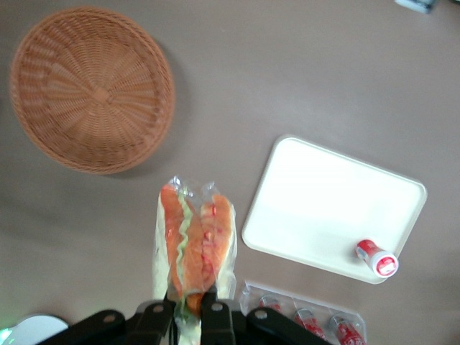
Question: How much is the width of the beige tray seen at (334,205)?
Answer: 27 cm

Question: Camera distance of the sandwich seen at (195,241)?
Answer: 16 cm

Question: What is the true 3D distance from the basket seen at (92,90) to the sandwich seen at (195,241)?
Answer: 50 cm

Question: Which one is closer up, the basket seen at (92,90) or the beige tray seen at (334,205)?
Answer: The basket

